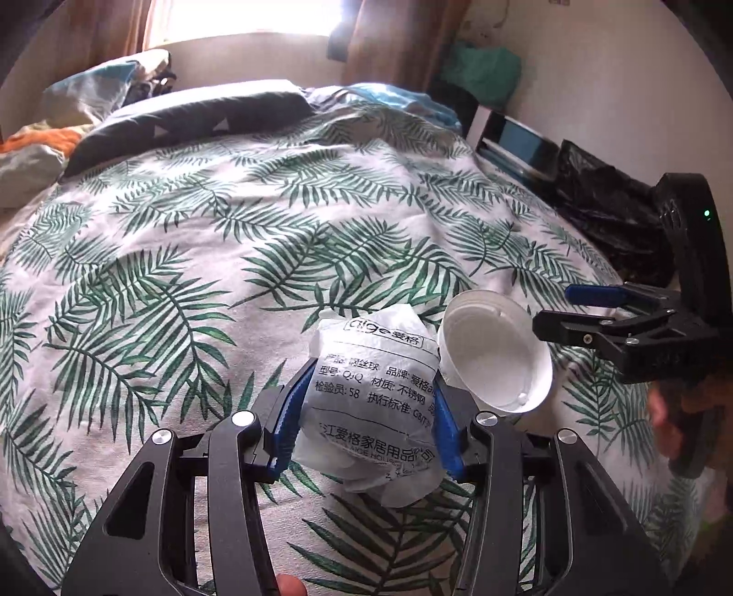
Q: What's the front-to-back distance from the spot at pixel (408, 432) to the spot at pixel (606, 305), relative to the camera?
A: 8.3 cm
Q: Find the distance between the spot at pixel (248, 97) and the camera.
A: 45.8 cm
Q: From the camera's viewpoint, is the spot at pixel (195, 310) closer in than the spot at pixel (165, 384)? Write 1 for yes and 0 for no.
A: 0
Q: For this image, determine the depth of the spot at pixel (587, 319).
A: 11.8 cm
Q: what's the real distance the spot at pixel (437, 156) to the spot at pixel (587, 319)
A: 48.2 cm
Q: distance camera the spot at pixel (437, 156)
A: 49.7 cm
Q: What's the spatial distance between the spot at pixel (195, 310) and the spot at pixel (165, 384)?
A: 5.9 cm
